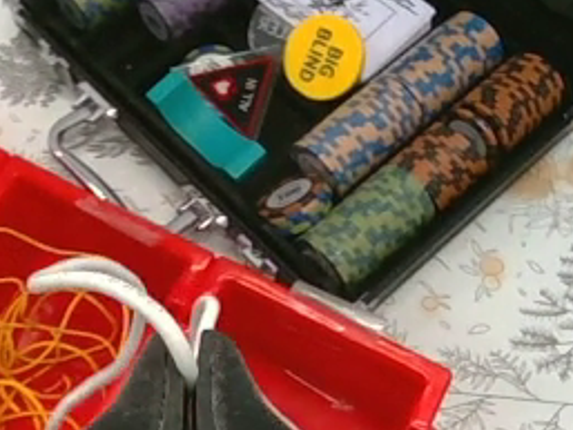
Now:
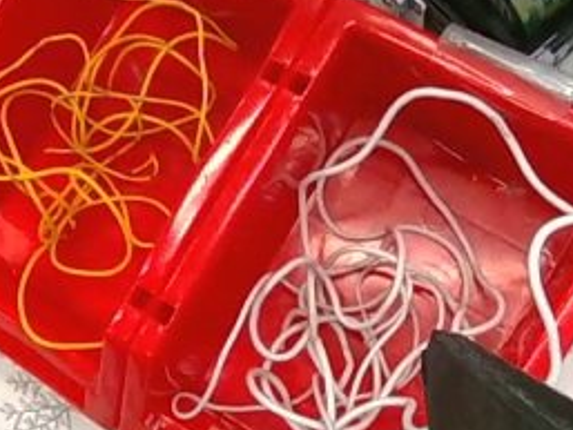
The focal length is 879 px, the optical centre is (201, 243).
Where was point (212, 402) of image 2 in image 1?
out of view
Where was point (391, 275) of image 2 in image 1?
out of view
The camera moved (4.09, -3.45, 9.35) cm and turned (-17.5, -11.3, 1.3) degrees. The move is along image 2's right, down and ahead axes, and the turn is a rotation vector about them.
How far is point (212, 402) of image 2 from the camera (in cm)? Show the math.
Match in image 1: out of view, so can't triangulate
Estimated depth ≈ 35.7 cm
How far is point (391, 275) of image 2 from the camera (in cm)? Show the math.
Match in image 1: out of view, so can't triangulate
Estimated depth ≈ 35.0 cm
